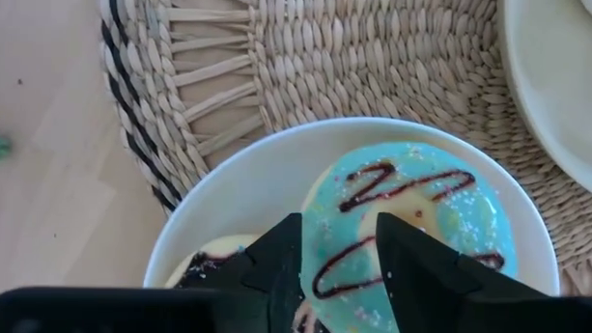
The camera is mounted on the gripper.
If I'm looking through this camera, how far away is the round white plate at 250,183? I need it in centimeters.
14 cm from the camera.
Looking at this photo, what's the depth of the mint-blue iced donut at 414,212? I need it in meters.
Maybe 0.11 m.
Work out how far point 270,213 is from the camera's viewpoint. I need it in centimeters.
Maybe 15 cm.
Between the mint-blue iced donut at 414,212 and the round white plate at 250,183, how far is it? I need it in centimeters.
I get 7 cm.
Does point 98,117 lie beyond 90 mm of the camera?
Yes.
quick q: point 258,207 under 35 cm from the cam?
Yes.
